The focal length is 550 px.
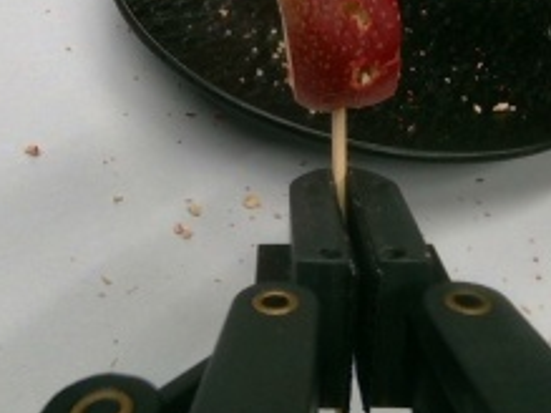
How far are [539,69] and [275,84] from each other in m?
0.100

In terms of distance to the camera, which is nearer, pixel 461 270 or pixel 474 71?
pixel 461 270

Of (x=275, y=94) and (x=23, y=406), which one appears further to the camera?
(x=275, y=94)

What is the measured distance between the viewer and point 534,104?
0.587ft

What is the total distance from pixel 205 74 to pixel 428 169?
0.079 metres

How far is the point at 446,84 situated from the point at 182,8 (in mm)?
96

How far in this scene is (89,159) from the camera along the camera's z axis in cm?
16.7

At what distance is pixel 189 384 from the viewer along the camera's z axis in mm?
70

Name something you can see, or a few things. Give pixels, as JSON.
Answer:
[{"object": "thin wooden skewer", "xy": [335, 139]}]

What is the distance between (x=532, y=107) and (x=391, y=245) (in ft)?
0.414

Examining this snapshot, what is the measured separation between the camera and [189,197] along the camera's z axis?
0.163 meters

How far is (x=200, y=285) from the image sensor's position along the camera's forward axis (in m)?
0.147

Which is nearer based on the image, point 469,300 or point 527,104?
point 469,300

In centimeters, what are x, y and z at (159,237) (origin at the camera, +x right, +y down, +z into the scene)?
(-3.2, 0.9, 15.4)

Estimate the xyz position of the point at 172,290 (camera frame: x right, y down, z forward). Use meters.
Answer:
(-0.027, 0.022, 0.146)

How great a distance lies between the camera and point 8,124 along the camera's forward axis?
17.1cm

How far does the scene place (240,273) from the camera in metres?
0.150

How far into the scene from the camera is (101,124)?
17.5cm
